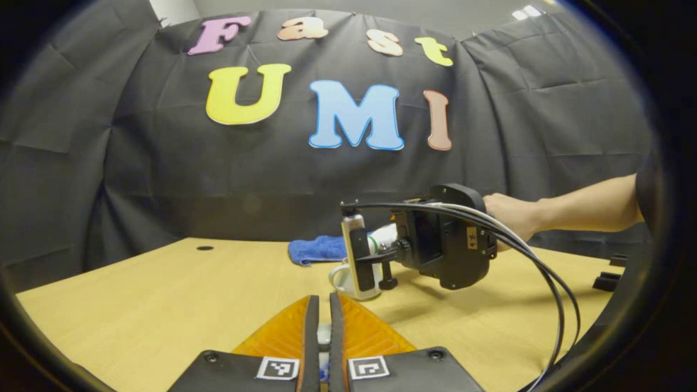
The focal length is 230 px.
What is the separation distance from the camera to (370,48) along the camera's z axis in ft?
2.82

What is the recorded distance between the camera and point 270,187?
75.9cm

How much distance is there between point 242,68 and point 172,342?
1.01 metres

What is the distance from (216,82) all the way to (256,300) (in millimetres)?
877

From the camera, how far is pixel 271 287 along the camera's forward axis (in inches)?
15.54

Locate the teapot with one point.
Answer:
(348, 281)

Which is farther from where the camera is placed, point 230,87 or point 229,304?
point 230,87

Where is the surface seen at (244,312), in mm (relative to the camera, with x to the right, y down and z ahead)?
(-155, 206, 282)

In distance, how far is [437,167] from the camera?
91.2cm

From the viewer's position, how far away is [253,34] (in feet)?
2.46

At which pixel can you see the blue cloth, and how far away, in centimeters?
(318, 249), 59.6 centimeters

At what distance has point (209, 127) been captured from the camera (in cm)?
68.6

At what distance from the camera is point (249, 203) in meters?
0.75

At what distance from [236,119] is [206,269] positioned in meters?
0.59

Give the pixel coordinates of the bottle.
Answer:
(384, 237)

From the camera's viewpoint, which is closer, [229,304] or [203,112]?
[229,304]

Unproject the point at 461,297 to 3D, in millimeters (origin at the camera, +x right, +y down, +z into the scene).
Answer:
(202, 196, 325)

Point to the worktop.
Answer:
(164, 306)

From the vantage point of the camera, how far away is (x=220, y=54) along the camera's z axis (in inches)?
27.59

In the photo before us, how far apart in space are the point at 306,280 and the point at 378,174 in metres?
0.53

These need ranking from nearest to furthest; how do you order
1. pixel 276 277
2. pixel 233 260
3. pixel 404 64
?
1. pixel 276 277
2. pixel 233 260
3. pixel 404 64
